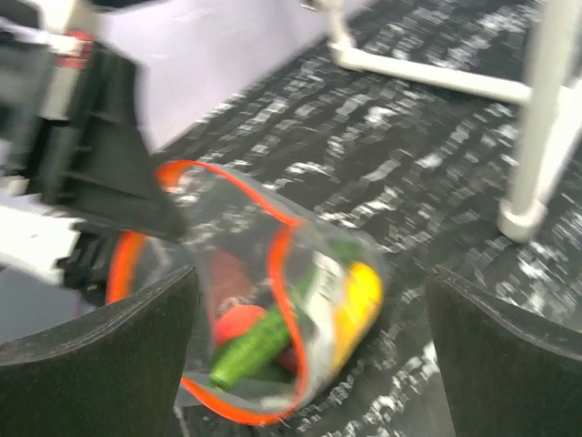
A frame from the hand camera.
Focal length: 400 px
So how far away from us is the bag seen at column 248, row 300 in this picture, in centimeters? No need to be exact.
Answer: Maybe 29 centimeters.
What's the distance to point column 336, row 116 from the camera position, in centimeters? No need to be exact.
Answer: Around 63 centimeters.
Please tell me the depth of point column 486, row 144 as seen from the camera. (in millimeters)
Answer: Roughly 509 millimeters.
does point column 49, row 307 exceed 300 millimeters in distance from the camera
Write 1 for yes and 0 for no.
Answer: 1
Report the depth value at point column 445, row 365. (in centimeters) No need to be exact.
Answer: The camera is 12 centimeters from point column 445, row 365.
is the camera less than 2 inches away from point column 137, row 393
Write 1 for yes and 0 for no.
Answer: 0
